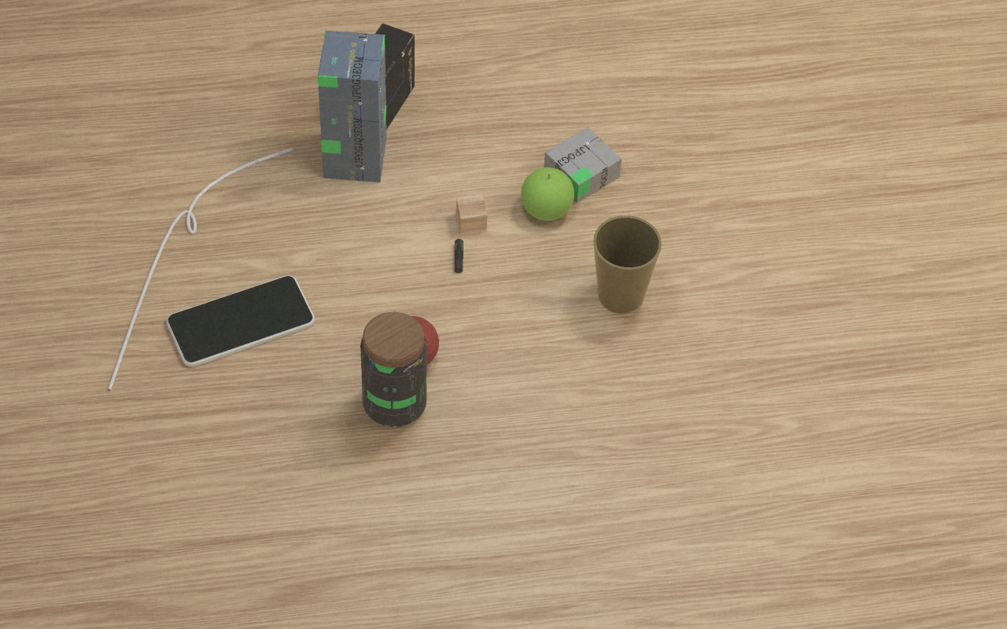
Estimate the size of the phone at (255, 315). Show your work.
Real size ≈ 15.9 cm
Endpoints: (174, 343), (305, 299)
Size in the image = √((305 - 174)² + (343 - 299)²) = 138 px
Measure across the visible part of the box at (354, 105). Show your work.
Real size ≈ 7.7 cm
Endpoints: (319, 107), (385, 105)
Size in the image = √((385 - 319)² + (107 - 105)²) = 66 px
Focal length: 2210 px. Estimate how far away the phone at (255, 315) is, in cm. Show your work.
Depth = focal length · real size / size in the image = 2210 · 15.9 / 138 = 254.6 cm
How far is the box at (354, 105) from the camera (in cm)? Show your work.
Depth = focal length · real size / size in the image = 2210 · 7.7 / 66 = 257.8 cm
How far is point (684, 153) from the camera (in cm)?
274.0
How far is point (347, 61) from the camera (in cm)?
256.3
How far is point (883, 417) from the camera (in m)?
2.519
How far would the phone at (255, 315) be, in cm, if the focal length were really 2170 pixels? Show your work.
Depth = focal length · real size / size in the image = 2170 · 15.9 / 138 = 250.0 cm
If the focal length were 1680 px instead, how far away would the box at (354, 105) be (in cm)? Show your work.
Depth = focal length · real size / size in the image = 1680 · 7.7 / 66 = 196.0 cm
